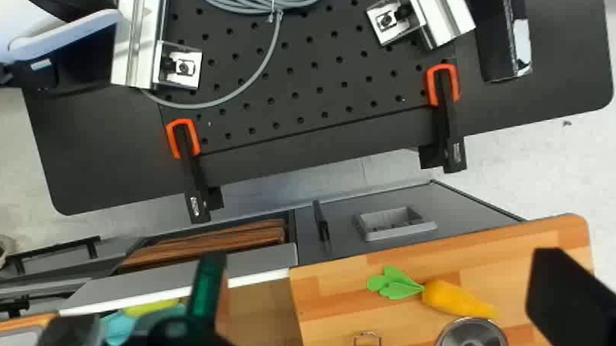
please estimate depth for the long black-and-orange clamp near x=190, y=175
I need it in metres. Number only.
0.562
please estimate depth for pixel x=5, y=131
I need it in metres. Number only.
1.310
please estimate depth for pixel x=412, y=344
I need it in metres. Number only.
0.729
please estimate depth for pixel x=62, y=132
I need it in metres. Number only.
0.577
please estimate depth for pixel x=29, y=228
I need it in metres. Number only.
1.336
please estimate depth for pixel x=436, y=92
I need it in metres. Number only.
0.559
